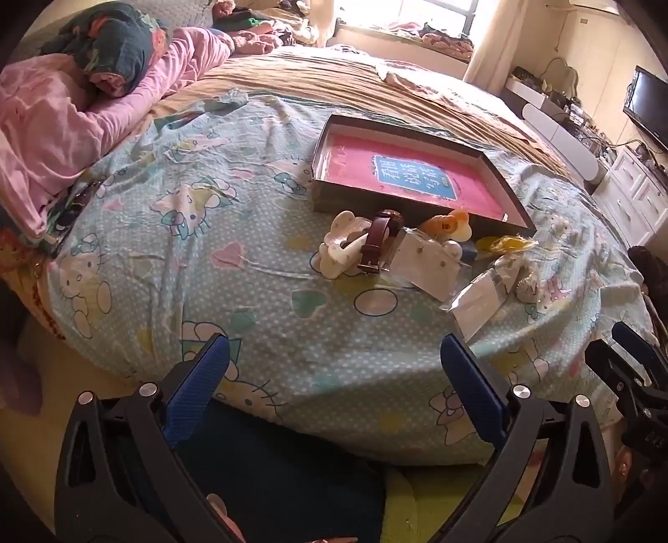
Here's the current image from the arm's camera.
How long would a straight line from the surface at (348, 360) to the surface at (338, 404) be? The actual distance between the surface at (348, 360) and the surface at (338, 404) is close to 0.035 meters.
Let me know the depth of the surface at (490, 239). From where the picture was taken, the surface at (490, 239) is about 0.270 meters away.
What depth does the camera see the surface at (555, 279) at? From the look of it, the surface at (555, 279) is 0.269 meters from the camera.
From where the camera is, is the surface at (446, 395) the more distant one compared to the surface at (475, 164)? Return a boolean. false
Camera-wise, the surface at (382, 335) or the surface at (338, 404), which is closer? Of the surface at (382, 335) and the surface at (338, 404), the shallower in depth is the surface at (338, 404).
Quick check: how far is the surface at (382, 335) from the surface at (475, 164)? Straight-line distance, the surface at (382, 335) to the surface at (475, 164): 0.413 meters.
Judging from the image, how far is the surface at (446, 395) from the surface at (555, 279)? The surface at (446, 395) and the surface at (555, 279) sit about 0.258 meters from each other.
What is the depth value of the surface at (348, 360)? From the look of it, the surface at (348, 360) is 0.185 meters from the camera.
